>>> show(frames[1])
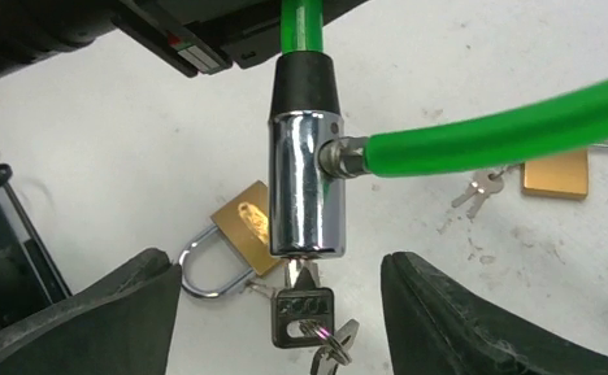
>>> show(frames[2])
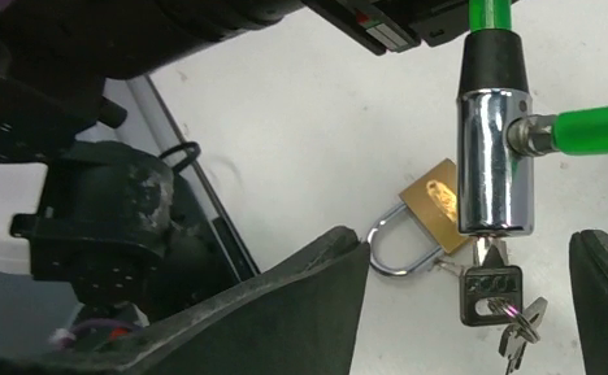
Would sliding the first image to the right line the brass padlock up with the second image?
Yes
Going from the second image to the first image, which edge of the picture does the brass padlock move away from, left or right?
Right
